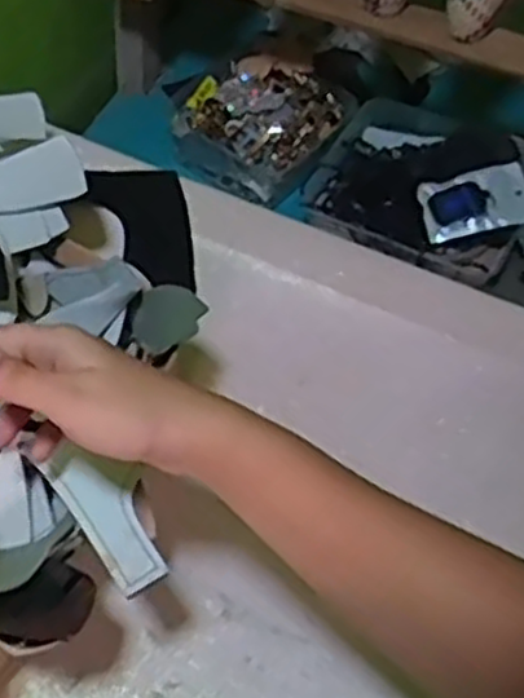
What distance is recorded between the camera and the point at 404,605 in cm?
43.2

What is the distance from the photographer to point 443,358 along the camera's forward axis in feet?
2.498

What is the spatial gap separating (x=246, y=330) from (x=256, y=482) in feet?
1.152

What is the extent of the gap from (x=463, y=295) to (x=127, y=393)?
44.1 cm

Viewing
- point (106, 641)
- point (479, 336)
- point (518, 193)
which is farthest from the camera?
point (518, 193)

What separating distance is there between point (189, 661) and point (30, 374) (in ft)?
0.961

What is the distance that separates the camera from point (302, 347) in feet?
2.487

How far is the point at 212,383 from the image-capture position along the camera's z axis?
746 mm

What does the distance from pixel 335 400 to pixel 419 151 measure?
1.234 feet

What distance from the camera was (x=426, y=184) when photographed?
957 millimetres

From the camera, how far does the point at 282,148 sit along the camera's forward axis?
0.987 meters

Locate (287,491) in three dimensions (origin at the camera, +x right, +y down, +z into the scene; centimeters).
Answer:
(1.0, 6.1, 41.8)

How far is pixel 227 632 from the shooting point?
0.635 meters

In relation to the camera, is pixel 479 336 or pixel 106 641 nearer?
pixel 106 641

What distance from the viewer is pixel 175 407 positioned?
40.7cm

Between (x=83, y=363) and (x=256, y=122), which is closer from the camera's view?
(x=83, y=363)

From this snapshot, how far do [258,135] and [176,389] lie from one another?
0.626 m

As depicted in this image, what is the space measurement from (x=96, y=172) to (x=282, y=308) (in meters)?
0.210

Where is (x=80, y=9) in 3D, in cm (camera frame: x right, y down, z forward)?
(-20.5, -38.9, 102.2)

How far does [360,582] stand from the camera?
1.408ft

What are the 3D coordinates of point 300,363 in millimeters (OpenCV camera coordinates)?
(28, 10, 753)

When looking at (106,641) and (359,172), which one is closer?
(106,641)

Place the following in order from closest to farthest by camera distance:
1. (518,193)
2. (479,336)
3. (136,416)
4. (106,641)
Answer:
(136,416) < (106,641) < (479,336) < (518,193)
